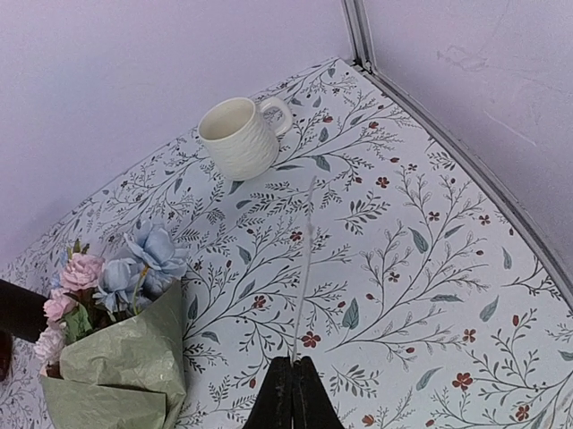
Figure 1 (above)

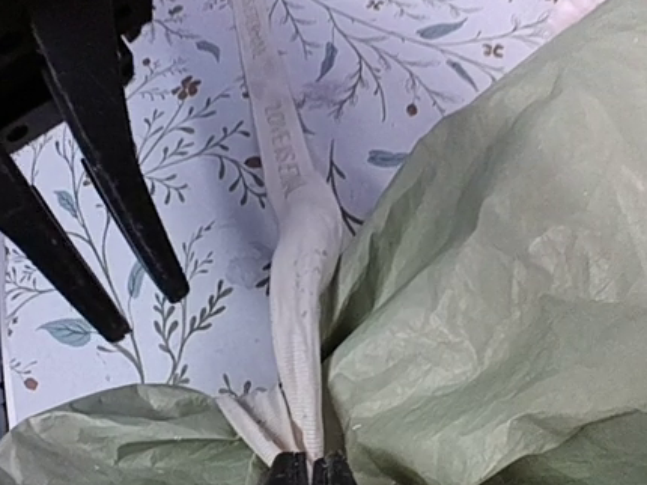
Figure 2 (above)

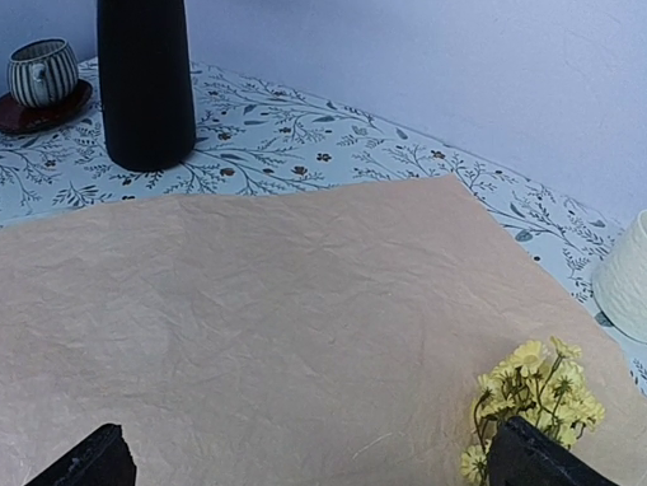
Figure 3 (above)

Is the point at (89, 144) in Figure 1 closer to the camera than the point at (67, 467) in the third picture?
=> no
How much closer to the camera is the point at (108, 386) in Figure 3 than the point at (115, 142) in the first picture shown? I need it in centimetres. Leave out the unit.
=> 28.1
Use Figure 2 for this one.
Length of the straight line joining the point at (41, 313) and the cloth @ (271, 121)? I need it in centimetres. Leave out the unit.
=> 15.6
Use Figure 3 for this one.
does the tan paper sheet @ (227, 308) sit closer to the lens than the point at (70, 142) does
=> yes
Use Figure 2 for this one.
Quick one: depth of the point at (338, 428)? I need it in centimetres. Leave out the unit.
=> 11.7
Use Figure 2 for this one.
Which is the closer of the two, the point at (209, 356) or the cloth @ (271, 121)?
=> point at (209, 356)
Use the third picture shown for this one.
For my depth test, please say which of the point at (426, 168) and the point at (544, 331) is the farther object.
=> point at (426, 168)
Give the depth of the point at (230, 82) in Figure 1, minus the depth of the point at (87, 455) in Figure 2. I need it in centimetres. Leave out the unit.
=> 40.2
